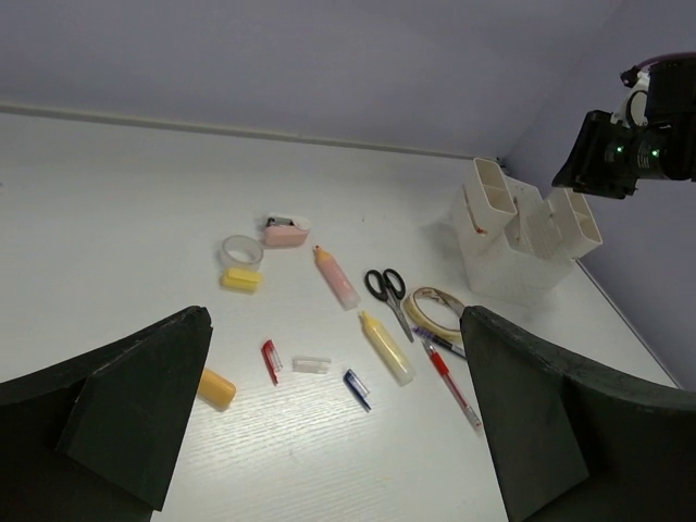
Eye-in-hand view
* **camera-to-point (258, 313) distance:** 488 millimetres
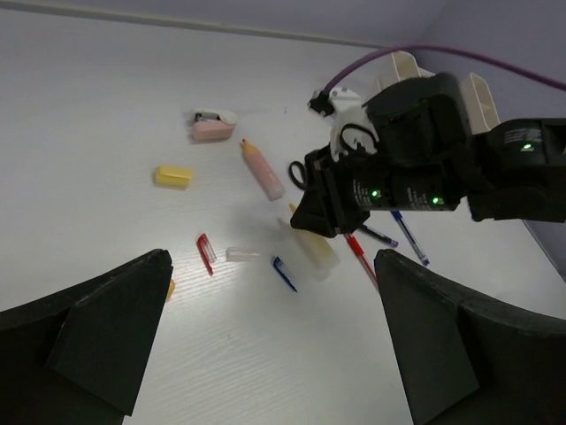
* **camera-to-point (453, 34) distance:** 834 millimetres
